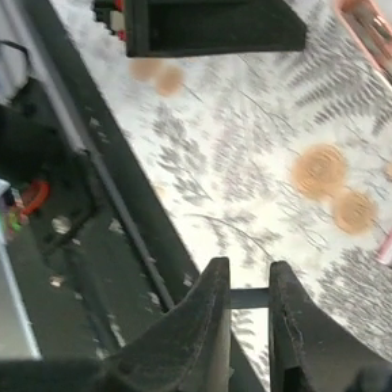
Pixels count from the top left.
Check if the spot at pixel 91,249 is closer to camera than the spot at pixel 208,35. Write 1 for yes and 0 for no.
0

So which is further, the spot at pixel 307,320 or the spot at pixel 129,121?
It's the spot at pixel 129,121.

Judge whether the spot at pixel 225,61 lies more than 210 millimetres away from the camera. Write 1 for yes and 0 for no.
1

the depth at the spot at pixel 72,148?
Depth: 510 millimetres.

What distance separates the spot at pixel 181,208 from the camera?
422 millimetres.

